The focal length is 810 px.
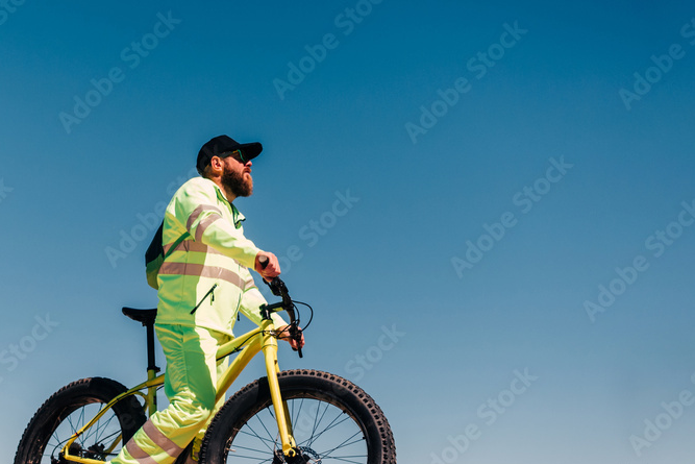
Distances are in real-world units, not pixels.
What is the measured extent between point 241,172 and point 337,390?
5.87 ft

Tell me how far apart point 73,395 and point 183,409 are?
1676 mm

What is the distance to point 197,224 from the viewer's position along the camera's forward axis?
527 cm

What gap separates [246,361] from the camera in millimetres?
5496

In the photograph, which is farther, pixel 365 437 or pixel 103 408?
pixel 103 408

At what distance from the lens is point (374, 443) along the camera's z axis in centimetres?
487

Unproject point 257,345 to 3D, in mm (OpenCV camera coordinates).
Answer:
(-592, 755, 5431)

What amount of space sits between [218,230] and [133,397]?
1.88m

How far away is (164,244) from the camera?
5.73 meters

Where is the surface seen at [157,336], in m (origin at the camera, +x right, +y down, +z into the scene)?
(-1.30, 0.72, 5.65)

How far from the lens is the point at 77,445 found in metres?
6.34

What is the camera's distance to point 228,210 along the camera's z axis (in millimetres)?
5760

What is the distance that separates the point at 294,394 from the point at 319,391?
17 cm

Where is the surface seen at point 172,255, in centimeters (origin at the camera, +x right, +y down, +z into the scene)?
(-119, 17, 564)

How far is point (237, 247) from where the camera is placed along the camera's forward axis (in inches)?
199

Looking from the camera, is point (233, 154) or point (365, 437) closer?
point (365, 437)

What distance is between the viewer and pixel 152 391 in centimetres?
618

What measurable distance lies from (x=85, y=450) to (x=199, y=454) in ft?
4.69

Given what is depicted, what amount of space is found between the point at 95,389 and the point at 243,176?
2.10m

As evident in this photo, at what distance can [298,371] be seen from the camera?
5.18 meters
